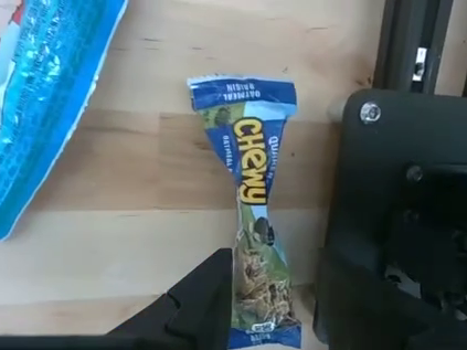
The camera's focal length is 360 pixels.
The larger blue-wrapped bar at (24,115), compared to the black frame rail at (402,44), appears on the left side in the image.
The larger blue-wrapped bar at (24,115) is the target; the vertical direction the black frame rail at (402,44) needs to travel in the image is down.
